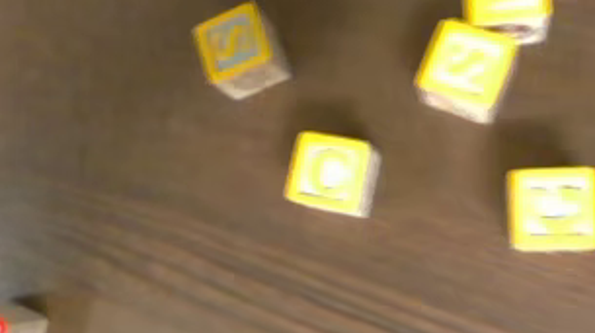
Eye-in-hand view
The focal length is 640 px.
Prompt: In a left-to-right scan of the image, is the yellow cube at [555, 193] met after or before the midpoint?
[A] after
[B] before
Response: [A]

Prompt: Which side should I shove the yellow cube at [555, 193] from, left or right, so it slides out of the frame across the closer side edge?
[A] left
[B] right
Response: [A]

